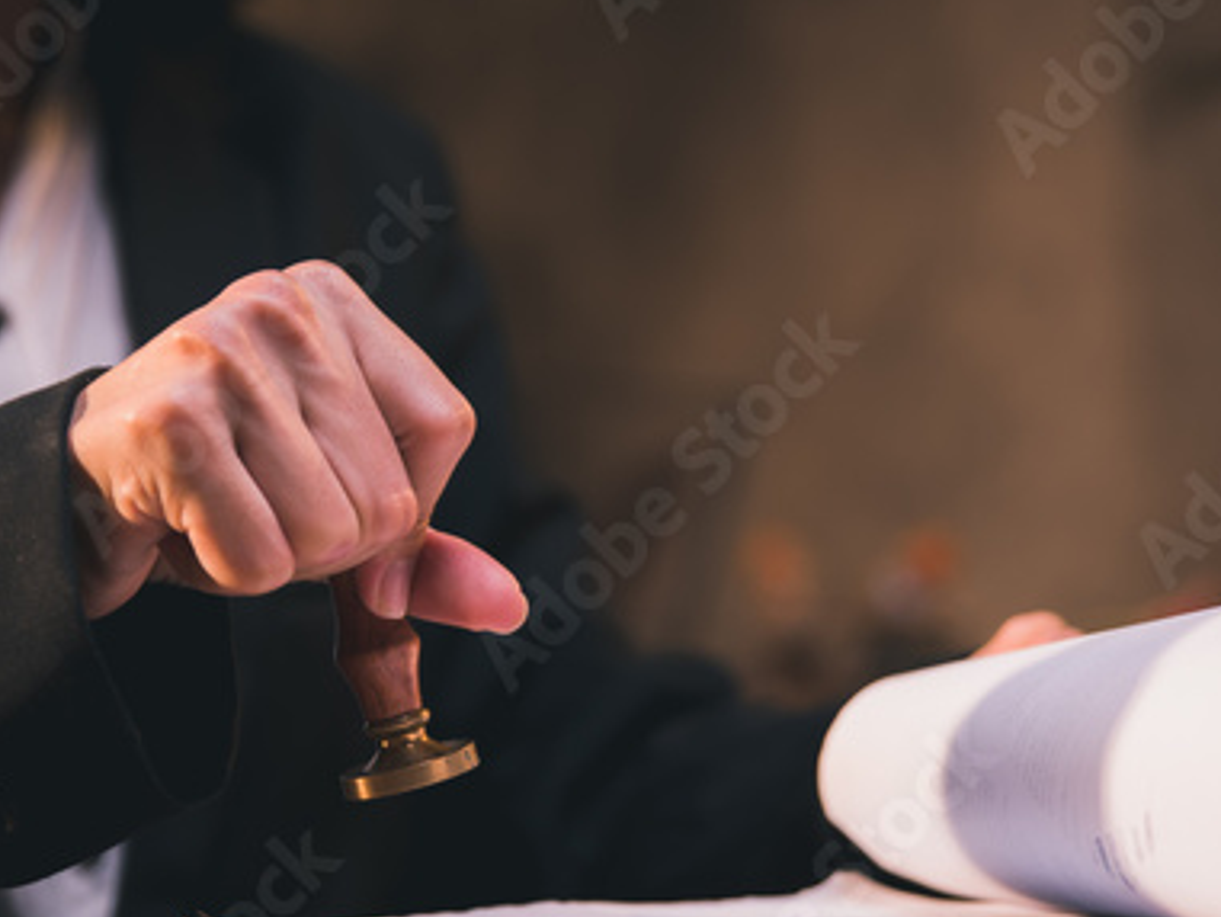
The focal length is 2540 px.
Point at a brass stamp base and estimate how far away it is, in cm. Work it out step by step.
Position in the image: (405, 758)
Endpoints: (341, 777), (469, 742)
Size in pixels = sqrt((469 - 341)^2 + (777 - 742)^2) = 133 px
True size ≈ 2.8 cm
Distance = focal length * true size / size in pixels = 2540 * 2.8 / 133 = 53.5 cm
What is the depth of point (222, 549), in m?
0.514
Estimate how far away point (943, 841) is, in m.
0.569
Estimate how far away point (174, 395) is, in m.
0.505
